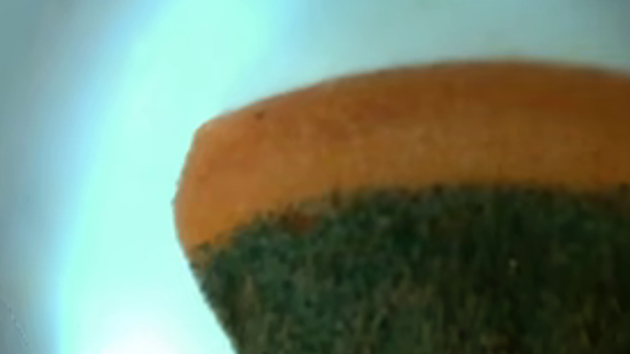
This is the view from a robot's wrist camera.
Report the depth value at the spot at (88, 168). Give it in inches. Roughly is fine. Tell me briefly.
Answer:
In camera coordinates, the spot at (88, 168) has a depth of 4 in.
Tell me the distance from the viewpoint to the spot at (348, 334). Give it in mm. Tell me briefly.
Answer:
The distance from the camera to the spot at (348, 334) is 77 mm.
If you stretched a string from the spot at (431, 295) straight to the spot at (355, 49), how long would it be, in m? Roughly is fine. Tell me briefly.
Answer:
Between the spot at (431, 295) and the spot at (355, 49), the distance is 0.03 m.
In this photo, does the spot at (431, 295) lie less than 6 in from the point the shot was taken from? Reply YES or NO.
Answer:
YES
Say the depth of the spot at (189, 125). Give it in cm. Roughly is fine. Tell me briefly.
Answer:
The spot at (189, 125) has a depth from the camera of 9 cm.
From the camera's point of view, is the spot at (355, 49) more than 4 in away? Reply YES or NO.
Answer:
NO
